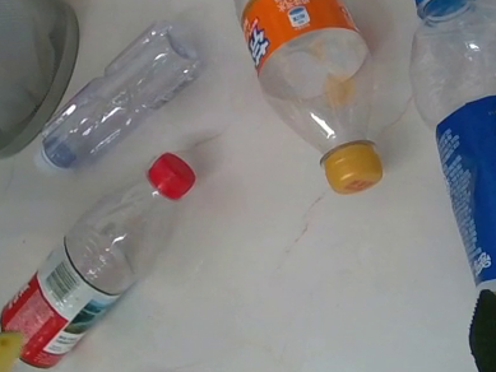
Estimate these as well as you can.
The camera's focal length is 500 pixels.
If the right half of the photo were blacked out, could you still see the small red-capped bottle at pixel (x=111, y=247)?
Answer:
yes
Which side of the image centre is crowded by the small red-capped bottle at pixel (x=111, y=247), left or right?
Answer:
left
